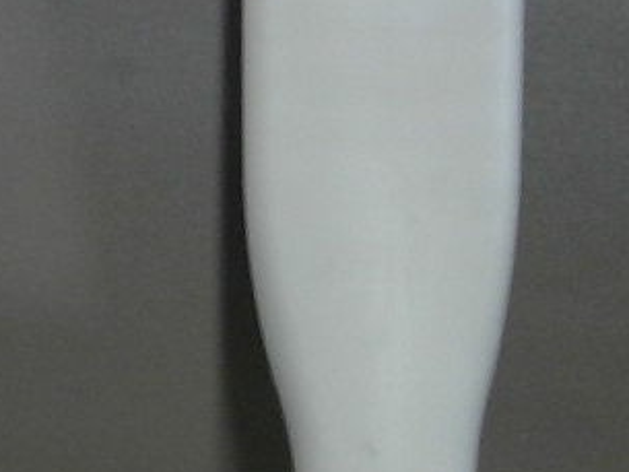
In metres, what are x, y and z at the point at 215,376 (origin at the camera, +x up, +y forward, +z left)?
(-0.028, 0.192, 0.020)

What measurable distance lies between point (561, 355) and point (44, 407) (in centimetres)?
10.4

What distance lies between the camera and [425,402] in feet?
0.450

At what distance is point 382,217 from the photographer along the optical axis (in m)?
0.136

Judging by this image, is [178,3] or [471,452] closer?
[471,452]

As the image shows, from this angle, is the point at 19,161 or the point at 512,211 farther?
the point at 19,161

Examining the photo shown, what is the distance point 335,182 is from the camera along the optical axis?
5.37 inches

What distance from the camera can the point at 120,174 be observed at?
0.191m

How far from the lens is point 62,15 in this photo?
0.621 ft

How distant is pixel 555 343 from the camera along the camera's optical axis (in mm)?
192

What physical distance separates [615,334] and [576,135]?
4.0cm

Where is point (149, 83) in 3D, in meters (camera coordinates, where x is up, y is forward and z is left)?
(0.031, 0.190, 0.033)

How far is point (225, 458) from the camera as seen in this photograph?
0.193 metres

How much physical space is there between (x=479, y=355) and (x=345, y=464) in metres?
0.025

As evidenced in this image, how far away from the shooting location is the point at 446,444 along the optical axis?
0.138m

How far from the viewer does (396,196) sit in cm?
13.6

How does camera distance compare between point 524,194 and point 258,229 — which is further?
point 524,194

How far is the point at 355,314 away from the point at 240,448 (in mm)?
67

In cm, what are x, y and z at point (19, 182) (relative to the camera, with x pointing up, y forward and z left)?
(1.1, 19.1, 6.0)

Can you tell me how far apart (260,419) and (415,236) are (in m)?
0.071
